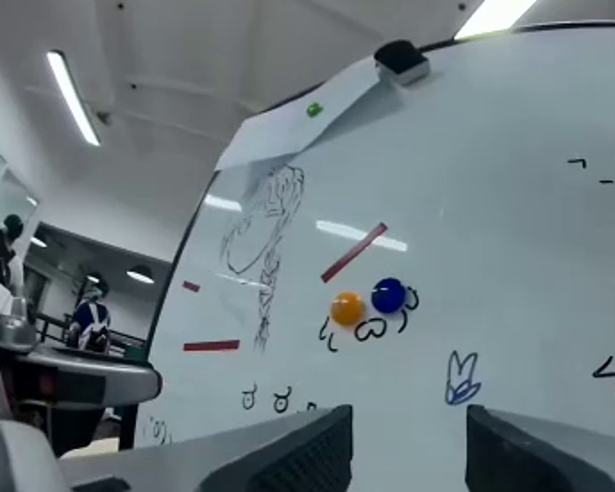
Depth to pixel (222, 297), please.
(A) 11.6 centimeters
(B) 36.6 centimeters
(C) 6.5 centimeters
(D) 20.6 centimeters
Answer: (B) 36.6 centimeters
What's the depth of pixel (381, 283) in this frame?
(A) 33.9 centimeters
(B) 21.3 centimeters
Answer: (B) 21.3 centimeters
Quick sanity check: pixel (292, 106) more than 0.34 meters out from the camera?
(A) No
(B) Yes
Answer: (B) Yes
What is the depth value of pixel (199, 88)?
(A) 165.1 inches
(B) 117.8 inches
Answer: (B) 117.8 inches
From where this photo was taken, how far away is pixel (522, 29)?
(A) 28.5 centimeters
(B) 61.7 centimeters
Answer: (A) 28.5 centimeters
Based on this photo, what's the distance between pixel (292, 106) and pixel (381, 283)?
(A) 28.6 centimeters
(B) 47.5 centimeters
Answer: (B) 47.5 centimeters
